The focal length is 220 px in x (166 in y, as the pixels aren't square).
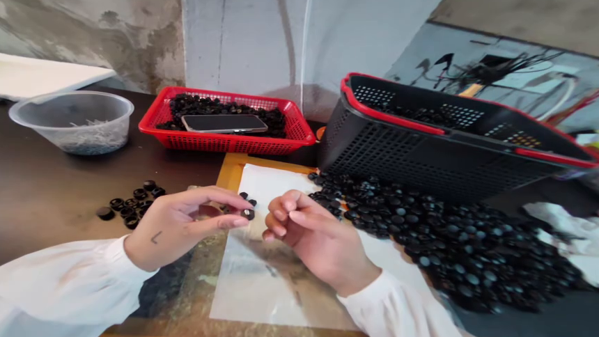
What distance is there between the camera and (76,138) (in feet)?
0.90

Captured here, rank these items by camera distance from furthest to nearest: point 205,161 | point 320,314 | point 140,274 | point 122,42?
point 122,42
point 205,161
point 320,314
point 140,274

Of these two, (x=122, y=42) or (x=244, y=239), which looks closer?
(x=244, y=239)

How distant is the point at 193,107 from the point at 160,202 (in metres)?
0.35

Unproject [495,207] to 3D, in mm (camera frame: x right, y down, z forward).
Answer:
(371, 99, 503)

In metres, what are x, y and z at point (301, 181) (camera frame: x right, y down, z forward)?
(0.002, 0.030, 0.410)

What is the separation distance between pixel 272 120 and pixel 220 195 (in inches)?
14.39

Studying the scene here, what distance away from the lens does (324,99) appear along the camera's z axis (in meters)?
0.59

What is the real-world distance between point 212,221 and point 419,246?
0.31 metres

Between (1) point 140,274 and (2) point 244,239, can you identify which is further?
(2) point 244,239

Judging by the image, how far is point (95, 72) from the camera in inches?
20.13

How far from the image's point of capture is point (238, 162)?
405 millimetres

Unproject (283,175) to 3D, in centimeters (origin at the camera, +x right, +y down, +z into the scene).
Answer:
(-3.1, 1.6, 40.5)

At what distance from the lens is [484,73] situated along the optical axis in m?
0.70

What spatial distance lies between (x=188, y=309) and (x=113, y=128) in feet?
1.20

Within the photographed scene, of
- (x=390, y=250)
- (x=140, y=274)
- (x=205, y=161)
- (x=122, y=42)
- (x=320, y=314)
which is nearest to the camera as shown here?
(x=140, y=274)

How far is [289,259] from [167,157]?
1.026ft

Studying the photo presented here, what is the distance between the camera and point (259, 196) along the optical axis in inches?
13.51

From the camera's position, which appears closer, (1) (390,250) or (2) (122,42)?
(1) (390,250)

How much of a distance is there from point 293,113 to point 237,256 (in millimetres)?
401

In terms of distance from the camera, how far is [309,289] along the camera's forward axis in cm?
26.4

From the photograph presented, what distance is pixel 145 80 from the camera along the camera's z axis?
589 mm

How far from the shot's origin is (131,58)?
1.739ft
